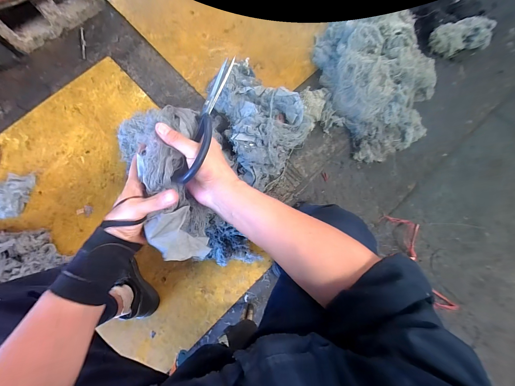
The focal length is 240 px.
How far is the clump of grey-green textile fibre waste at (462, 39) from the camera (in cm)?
104.5
